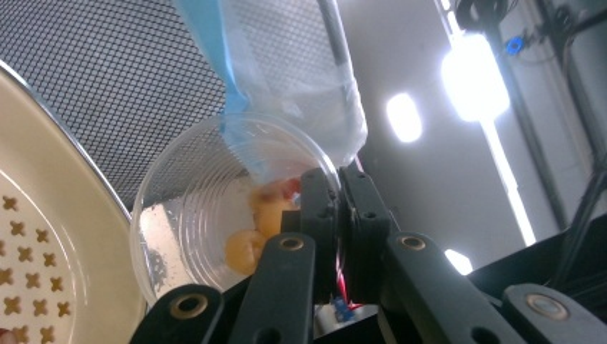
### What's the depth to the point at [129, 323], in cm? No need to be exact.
14 centimeters.

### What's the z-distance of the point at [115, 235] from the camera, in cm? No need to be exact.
Approximately 15 centimeters.

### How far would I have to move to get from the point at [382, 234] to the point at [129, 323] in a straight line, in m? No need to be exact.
Looks like 0.13 meters.

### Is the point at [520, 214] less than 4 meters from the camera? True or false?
True

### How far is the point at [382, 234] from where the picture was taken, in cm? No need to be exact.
7 centimeters or so.

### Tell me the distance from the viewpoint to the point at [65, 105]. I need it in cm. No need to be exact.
18 centimeters from the camera.

